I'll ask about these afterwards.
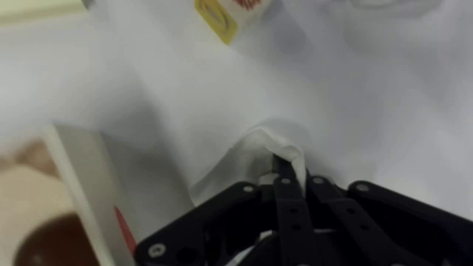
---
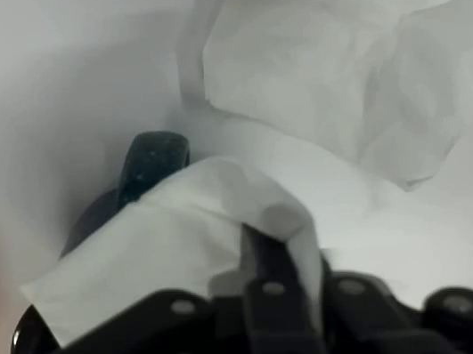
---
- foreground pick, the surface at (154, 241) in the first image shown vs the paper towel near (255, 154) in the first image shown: The surface at (154, 241) in the first image shown.
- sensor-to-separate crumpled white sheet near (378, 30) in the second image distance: 299 mm.
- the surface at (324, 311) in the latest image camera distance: 129 mm.
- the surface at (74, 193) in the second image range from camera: 334 mm.
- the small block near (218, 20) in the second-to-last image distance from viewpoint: 154 mm.
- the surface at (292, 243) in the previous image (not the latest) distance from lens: 80 mm.
